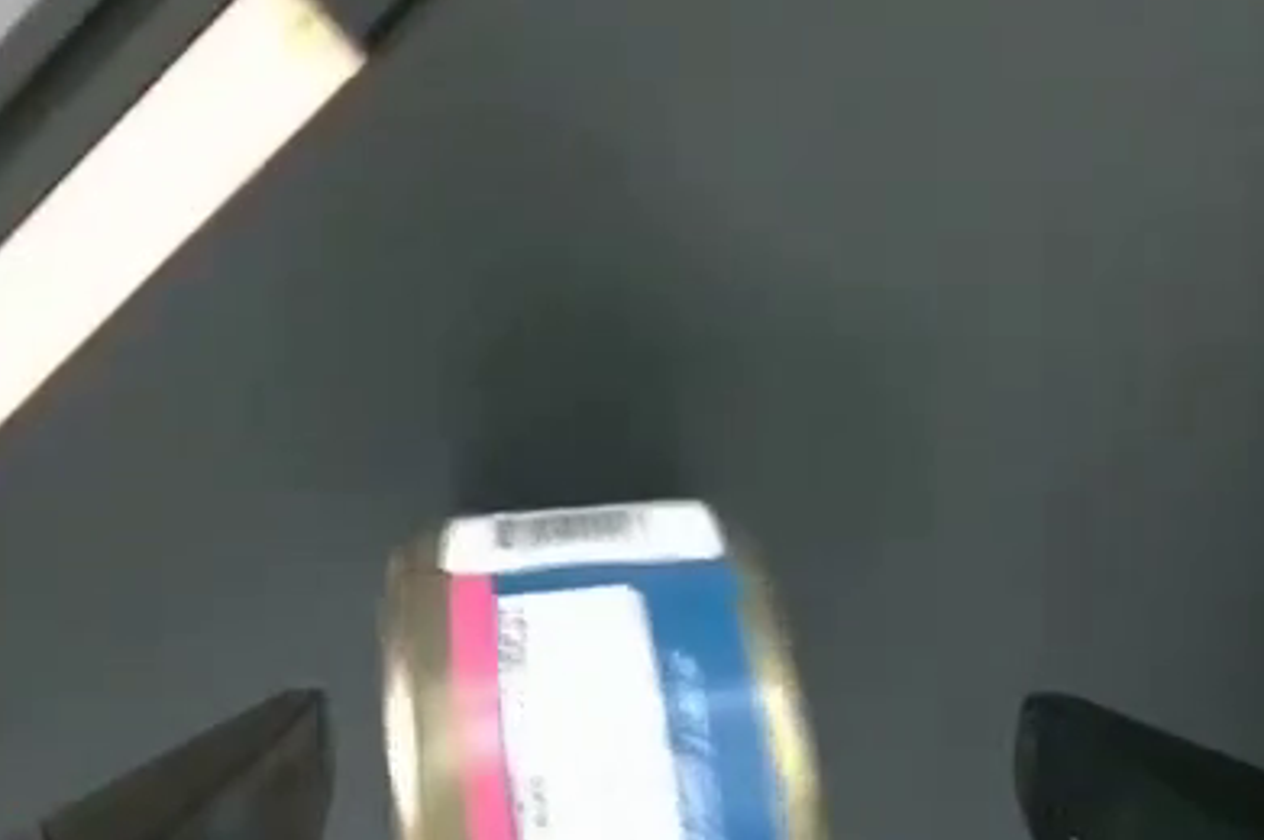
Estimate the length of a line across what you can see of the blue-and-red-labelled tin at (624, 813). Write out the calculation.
True span ≈ 4.5 cm
Endpoints: (402, 838), (816, 792)
Span in pixels = √((816 − 402)² + (838 − 792)²) = 417 px
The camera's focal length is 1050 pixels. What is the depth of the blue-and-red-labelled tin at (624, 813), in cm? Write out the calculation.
Depth = focal length × true span ÷ span in pixels = 1050 × 4.5 ÷ 417 = 11.3 cm
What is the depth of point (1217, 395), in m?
0.171
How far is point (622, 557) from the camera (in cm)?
12.5
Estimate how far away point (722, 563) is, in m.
0.126
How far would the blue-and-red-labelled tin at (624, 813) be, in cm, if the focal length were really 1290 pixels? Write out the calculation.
Depth = focal length × true span ÷ span in pixels = 1290 × 4.5 ÷ 417 = 13.9 cm
